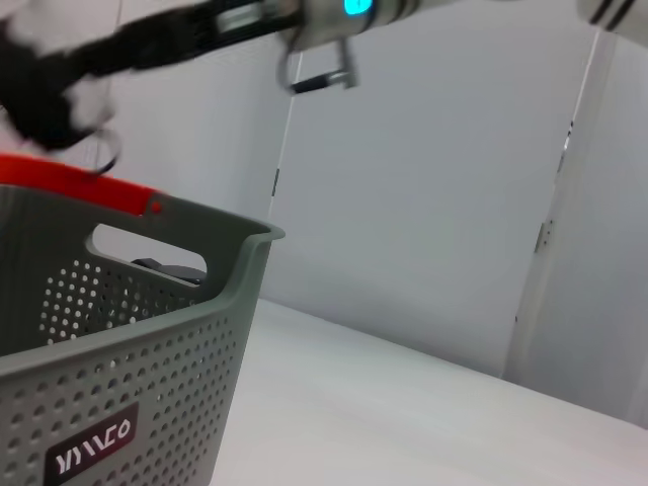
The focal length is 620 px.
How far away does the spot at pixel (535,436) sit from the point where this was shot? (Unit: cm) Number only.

67.6

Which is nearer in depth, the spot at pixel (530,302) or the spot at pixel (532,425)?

spot at pixel (532,425)

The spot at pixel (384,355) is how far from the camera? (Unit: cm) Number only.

83.0

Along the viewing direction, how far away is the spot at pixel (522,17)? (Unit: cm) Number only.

81.6

